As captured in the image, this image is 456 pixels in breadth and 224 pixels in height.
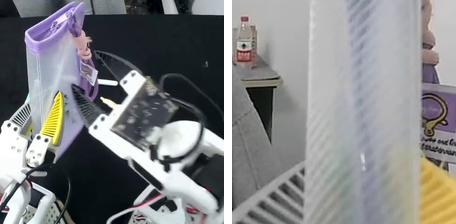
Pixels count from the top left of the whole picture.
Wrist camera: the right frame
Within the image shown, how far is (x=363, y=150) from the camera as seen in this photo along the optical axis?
12.4 centimetres

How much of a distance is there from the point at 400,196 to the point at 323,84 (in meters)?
0.038

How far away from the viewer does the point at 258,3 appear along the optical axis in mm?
2068

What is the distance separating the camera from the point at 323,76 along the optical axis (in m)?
0.129

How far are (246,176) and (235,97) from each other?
0.365ft

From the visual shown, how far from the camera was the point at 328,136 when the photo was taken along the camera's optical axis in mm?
128

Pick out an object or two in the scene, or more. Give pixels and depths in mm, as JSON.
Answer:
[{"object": "pouch", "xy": [361, 26], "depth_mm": 125}]

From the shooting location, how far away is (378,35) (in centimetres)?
12.4

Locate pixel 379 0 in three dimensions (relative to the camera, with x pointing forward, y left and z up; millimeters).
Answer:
(123, -10, 32)

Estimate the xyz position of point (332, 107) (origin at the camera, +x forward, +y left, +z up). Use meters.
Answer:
(0.128, 0.003, 0.001)

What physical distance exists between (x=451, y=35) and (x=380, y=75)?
1.146 m

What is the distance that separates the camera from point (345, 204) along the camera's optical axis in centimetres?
12.5

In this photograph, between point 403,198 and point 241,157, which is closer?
point 403,198

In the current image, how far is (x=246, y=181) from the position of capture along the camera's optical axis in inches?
25.25

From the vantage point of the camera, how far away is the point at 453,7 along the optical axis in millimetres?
1199
